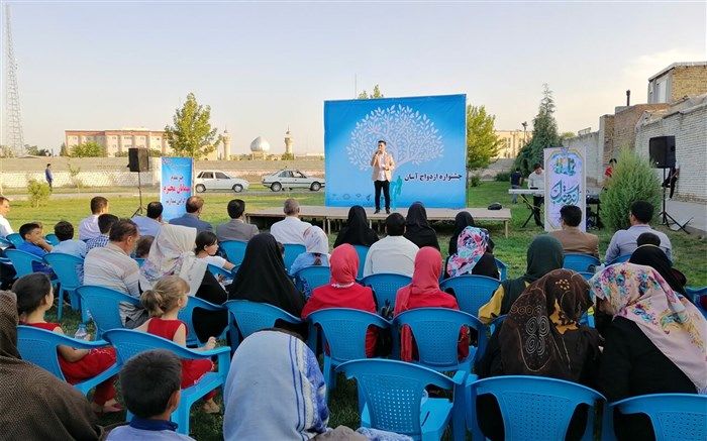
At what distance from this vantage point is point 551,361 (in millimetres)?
2295

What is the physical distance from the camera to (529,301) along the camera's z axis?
2.34m

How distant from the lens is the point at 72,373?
9.67ft

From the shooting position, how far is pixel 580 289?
7.75ft

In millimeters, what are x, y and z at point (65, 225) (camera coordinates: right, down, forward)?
(-3061, 54, 5641)

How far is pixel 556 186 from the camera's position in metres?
8.87

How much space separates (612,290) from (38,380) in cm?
245

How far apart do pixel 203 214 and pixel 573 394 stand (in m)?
14.7

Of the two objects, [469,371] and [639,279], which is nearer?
[639,279]

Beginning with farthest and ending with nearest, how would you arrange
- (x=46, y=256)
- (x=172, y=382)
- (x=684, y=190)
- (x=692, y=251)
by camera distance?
(x=684, y=190), (x=692, y=251), (x=46, y=256), (x=172, y=382)

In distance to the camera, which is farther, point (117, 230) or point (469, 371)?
point (117, 230)

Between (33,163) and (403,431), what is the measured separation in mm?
41148

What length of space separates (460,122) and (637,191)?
4.27 meters

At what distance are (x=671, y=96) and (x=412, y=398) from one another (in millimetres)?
32141

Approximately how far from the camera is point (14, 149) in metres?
56.7

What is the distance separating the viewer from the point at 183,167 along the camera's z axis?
11.6m

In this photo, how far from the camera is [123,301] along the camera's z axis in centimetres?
374

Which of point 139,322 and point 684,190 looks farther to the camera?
point 684,190

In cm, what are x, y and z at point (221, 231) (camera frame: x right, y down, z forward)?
(-154, 13, 620)

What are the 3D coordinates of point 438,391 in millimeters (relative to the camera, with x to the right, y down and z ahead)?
(546, 1092, 3400)

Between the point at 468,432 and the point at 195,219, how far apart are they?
419 centimetres

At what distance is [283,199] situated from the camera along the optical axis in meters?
22.4

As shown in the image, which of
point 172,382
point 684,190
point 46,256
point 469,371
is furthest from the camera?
point 684,190
